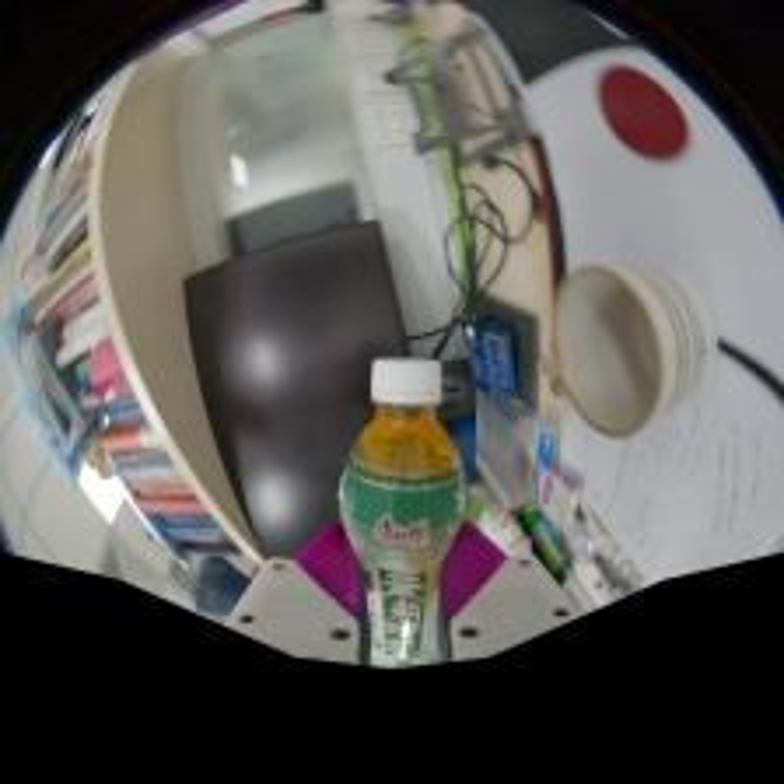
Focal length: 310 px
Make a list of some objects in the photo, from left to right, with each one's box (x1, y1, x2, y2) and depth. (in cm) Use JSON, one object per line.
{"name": "book", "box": [126, 480, 192, 497], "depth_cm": 41.6}
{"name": "book", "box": [133, 494, 210, 514], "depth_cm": 42.7}
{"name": "black monitor", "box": [186, 224, 410, 556], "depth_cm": 40.3}
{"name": "blue packet", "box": [462, 315, 522, 399], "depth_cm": 40.0}
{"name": "green marker", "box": [522, 504, 570, 584], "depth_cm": 37.4}

